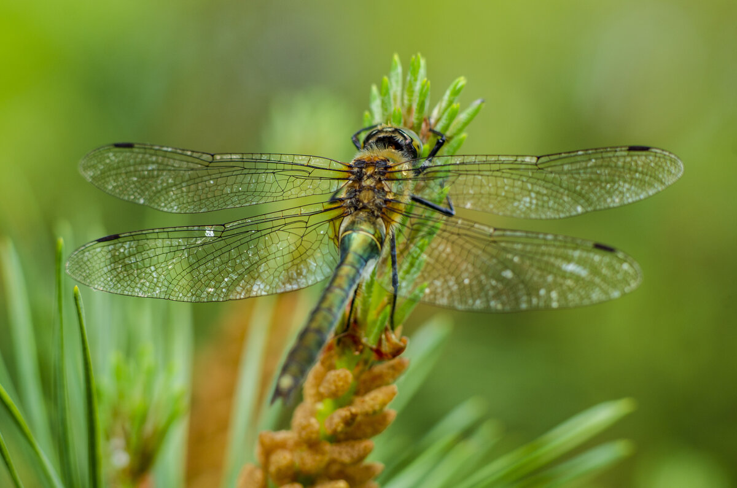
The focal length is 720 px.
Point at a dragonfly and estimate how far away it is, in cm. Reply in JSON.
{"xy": [367, 227], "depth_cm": 8.7}
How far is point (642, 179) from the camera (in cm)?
8.3
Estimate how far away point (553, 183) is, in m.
0.09
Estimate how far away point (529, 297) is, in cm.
8.1
